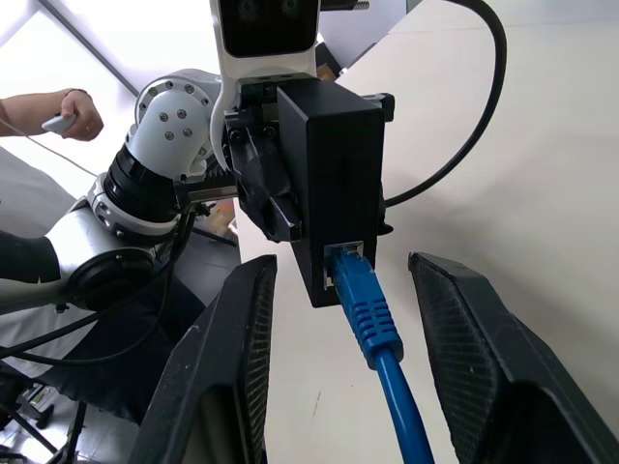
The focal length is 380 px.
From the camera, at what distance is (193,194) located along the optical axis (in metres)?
0.18

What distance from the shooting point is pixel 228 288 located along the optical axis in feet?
0.27

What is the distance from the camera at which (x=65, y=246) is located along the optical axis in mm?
253

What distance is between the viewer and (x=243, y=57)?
0.15m

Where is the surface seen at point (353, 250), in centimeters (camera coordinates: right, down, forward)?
(1.4, 0.6, 11.5)

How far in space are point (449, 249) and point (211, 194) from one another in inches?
6.48

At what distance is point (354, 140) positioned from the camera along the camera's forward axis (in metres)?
0.10

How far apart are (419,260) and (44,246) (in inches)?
9.65

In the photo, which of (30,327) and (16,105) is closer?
(30,327)

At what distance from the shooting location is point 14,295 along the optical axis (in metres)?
0.23

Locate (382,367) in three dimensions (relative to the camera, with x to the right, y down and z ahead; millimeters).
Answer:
(16, 28, 78)

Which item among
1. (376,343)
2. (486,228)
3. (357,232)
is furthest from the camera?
(486,228)

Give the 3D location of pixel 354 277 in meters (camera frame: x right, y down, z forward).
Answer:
(0.013, 0.012, 0.101)

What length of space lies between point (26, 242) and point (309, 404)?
8.15 inches

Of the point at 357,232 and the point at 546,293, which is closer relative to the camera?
the point at 357,232

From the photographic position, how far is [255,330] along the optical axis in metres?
0.07

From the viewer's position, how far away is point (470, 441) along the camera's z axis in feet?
0.22

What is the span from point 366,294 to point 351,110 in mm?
47

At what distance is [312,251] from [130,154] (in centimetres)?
19.6

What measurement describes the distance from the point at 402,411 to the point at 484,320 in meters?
0.02

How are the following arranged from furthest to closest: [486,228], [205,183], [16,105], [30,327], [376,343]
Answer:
[16,105] > [30,327] > [486,228] > [205,183] > [376,343]

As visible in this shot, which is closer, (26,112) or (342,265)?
(342,265)

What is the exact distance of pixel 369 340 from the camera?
80mm
